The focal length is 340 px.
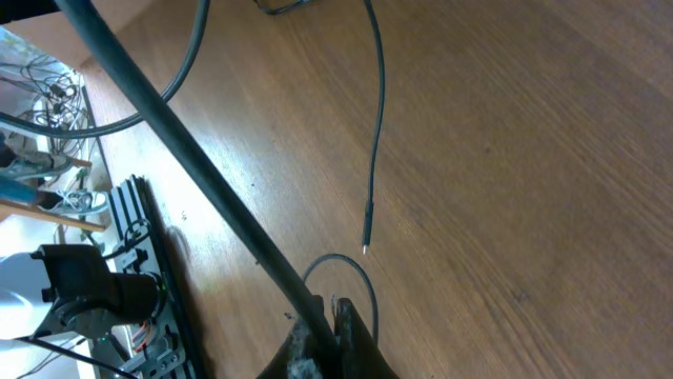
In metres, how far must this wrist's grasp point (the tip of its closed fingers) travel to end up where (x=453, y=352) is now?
0.304

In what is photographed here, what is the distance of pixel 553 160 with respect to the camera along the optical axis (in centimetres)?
36.0

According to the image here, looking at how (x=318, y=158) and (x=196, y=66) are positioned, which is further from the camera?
(x=196, y=66)

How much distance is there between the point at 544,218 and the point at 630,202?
76 millimetres

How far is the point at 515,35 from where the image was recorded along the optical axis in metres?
0.413

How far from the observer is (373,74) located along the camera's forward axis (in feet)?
1.518

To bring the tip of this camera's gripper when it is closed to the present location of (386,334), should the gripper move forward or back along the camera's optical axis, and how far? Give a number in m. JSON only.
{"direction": "forward", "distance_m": 0.273}

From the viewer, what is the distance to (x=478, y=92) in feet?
1.337

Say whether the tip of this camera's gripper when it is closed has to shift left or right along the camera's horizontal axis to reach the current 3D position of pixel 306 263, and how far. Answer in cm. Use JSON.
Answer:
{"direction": "left", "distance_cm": 3.3}

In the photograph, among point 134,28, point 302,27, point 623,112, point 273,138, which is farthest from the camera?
point 134,28

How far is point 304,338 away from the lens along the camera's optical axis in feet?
0.224

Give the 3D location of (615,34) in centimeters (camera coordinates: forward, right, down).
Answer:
(37.5, 31.3, -17.2)

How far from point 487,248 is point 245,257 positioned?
29.5 centimetres

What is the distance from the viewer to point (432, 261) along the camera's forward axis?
37.2 cm

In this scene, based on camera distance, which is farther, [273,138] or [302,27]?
[302,27]

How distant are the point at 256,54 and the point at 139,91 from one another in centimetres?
53.1

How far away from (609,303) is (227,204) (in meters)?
0.381

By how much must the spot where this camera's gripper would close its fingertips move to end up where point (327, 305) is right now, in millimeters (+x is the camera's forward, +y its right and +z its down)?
(303, -7, 101)

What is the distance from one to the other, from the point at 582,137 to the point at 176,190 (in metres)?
0.534

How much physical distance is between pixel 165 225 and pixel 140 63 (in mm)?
337

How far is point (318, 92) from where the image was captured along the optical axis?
1.591ft

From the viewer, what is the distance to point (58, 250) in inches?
13.68

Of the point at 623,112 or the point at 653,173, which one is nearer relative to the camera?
the point at 653,173

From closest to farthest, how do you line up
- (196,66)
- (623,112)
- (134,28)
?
1. (623,112)
2. (196,66)
3. (134,28)

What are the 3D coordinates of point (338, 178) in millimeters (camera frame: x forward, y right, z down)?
(437, 6, -14)

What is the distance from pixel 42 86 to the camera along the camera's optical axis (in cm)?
218.2

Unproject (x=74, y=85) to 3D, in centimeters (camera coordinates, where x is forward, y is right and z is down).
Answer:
(217.6, -167.1, -66.6)
